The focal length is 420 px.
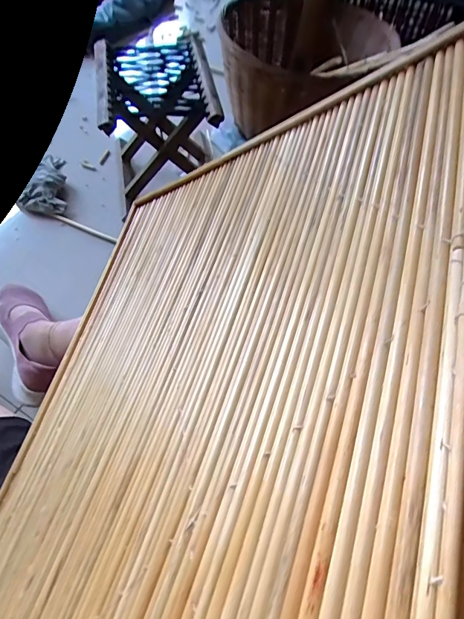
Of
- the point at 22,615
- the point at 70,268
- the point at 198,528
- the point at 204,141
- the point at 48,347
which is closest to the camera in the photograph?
the point at 198,528

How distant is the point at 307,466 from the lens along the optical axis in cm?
17.7

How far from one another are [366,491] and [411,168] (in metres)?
0.19

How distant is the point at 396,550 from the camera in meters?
0.13

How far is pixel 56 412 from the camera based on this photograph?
0.44m

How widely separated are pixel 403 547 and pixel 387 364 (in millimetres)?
71

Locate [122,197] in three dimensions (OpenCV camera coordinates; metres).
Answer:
(-0.254, -0.259, 0.964)

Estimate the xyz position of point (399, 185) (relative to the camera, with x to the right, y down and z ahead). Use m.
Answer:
(0.099, -0.073, 0.246)

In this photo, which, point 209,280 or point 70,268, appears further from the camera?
point 70,268

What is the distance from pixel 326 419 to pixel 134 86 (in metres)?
0.92

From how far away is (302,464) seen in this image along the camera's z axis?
180 millimetres

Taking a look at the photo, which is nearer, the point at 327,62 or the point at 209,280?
the point at 209,280

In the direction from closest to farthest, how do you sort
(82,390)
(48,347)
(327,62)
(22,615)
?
(22,615) → (82,390) → (48,347) → (327,62)

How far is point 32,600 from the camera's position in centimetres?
28.0

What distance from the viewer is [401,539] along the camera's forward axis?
13.5 cm

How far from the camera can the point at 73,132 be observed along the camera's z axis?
3.552 feet

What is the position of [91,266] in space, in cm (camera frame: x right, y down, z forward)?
(-31.1, -9.5, 92.5)

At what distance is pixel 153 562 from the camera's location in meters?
0.21

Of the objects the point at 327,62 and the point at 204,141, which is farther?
the point at 204,141

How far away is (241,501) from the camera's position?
0.19 m

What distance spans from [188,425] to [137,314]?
0.19m

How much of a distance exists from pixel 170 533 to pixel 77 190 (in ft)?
3.14

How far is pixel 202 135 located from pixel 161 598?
1.06 m
